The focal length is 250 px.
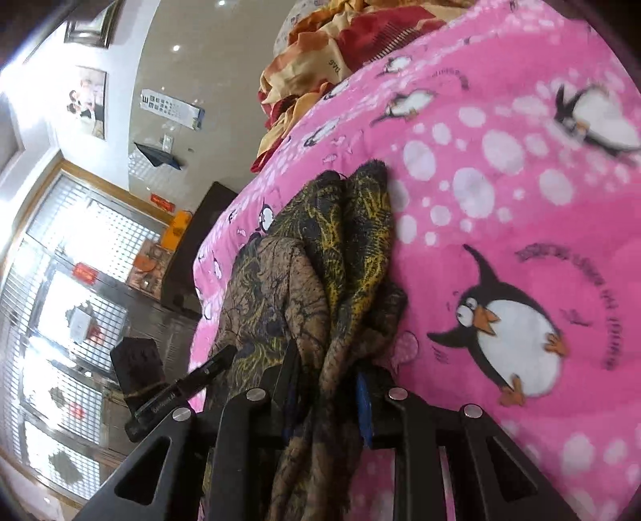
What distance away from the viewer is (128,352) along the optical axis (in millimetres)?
215

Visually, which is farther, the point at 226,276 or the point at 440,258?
the point at 226,276

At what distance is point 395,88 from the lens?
0.14 m

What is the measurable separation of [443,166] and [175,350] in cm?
249.3

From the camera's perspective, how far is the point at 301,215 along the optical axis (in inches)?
6.10

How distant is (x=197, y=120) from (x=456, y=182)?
5.456 ft

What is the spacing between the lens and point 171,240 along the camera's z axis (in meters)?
1.47

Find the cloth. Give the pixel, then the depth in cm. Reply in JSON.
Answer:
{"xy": [341, 249], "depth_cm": 12.7}

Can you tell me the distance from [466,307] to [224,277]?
0.36 meters

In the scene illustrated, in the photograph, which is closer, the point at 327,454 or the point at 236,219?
the point at 327,454

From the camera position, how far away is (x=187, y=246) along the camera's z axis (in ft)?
4.93

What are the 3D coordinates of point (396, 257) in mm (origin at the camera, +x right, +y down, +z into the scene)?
(34, -13, 112)

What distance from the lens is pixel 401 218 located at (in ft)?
0.38

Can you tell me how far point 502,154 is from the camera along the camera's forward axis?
0.236 feet

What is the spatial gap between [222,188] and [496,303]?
194.5 centimetres

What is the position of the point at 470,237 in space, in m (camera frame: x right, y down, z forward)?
(0.059, -0.019, 0.085)

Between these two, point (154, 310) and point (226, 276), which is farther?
point (154, 310)

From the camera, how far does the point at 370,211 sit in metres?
0.12

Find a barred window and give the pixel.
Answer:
(60,280)
